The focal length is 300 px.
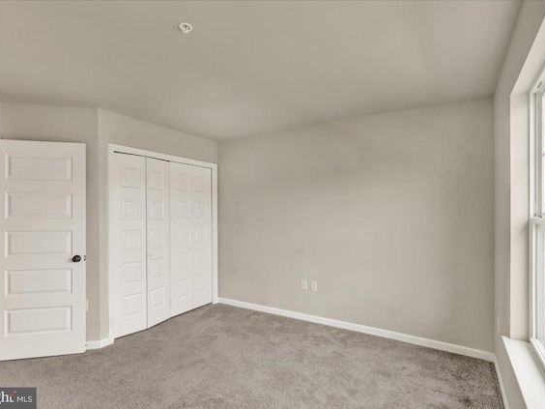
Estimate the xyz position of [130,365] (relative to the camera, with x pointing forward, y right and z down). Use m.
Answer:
(2.78, -1.29, 1.48)

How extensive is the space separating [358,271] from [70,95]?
11.4ft

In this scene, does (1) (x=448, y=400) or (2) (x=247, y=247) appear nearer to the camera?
(1) (x=448, y=400)

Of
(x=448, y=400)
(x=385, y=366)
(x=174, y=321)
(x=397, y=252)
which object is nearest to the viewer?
(x=448, y=400)

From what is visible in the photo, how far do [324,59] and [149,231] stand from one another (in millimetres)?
2822

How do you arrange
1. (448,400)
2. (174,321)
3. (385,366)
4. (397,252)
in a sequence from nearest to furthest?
(448,400) → (385,366) → (397,252) → (174,321)

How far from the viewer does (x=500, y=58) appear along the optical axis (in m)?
2.12

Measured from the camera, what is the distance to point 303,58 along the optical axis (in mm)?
2167

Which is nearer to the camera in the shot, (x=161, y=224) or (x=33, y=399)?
(x=33, y=399)

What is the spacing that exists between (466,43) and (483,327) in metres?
2.50

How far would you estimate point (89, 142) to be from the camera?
3197mm

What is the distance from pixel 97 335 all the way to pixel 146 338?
491 millimetres

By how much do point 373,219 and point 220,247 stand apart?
94.7 inches

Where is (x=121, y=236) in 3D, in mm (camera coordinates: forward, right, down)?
(3446, -1716, 363)

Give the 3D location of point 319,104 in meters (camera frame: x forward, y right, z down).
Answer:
(3.11, 0.49, -1.04)

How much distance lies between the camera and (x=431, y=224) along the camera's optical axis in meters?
3.07

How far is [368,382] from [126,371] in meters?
2.10

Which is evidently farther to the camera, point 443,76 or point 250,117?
point 250,117

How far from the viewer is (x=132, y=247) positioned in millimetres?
3565

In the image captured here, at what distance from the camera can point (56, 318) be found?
118 inches

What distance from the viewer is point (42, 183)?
9.78ft

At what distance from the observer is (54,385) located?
2476 mm

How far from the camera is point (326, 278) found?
3.72 meters
